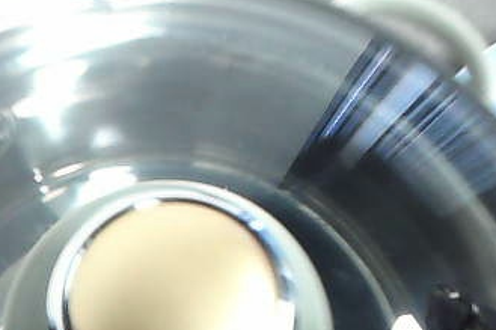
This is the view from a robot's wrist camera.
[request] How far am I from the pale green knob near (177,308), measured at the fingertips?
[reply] Approx. 0.8cm.
